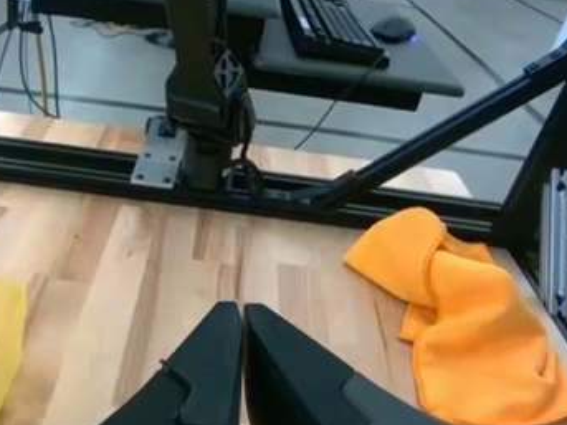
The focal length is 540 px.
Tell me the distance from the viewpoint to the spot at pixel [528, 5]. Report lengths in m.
5.475 m

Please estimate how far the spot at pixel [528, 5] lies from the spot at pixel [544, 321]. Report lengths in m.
5.665 m

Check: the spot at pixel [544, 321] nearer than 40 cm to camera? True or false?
False

